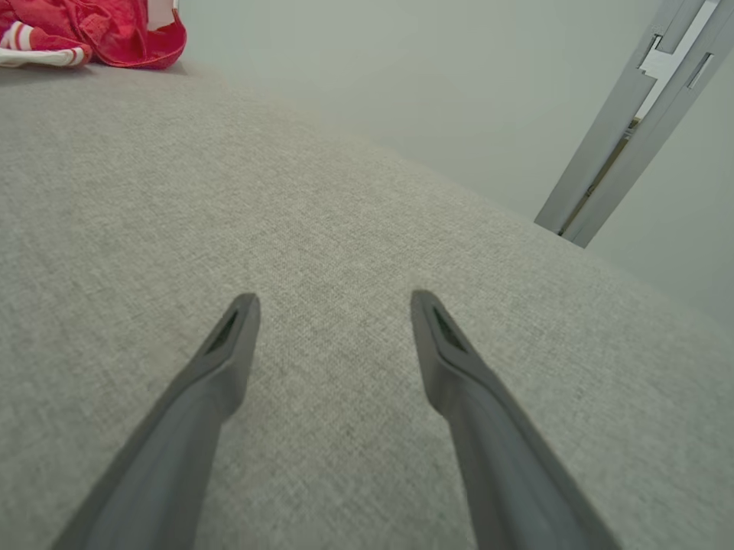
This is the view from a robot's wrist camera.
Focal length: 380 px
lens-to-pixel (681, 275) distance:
19.6 in.
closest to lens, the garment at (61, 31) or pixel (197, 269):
Pixel (197, 269).
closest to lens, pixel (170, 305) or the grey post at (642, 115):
Pixel (170, 305).
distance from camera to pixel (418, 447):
4.1 in.
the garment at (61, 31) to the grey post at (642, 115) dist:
23.7 in.
